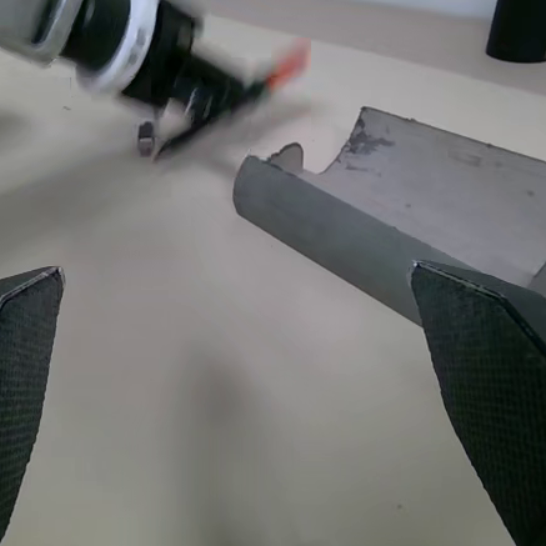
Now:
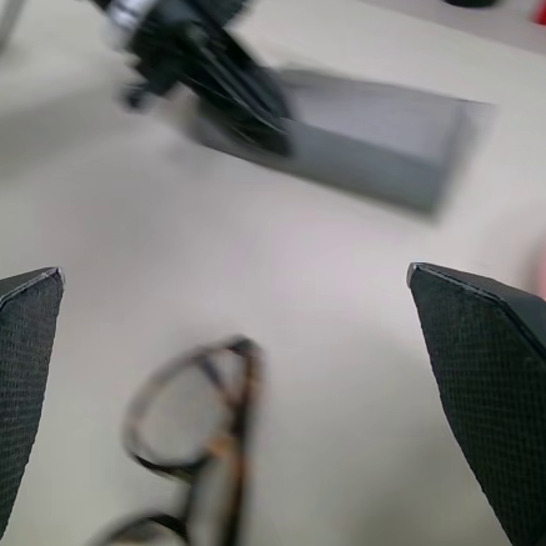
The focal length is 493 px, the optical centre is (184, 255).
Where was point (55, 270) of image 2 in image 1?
on the gripper
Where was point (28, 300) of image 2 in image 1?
on the gripper
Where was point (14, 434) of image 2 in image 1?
on the gripper
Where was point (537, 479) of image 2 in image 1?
on the gripper
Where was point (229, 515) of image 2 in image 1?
out of view
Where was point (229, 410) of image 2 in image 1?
out of view
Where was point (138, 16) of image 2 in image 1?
moved
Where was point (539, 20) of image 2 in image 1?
out of view
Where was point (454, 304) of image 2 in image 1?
on the gripper
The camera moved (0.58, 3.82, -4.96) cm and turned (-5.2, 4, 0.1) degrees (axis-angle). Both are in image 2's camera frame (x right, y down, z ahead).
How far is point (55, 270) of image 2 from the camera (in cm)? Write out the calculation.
In image 1: it moves with the camera, so can't triangulate
Depth by eye ~ 9.7 cm
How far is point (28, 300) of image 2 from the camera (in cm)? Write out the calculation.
In image 1: it moves with the camera, so can't triangulate
Depth by eye ~ 8.2 cm
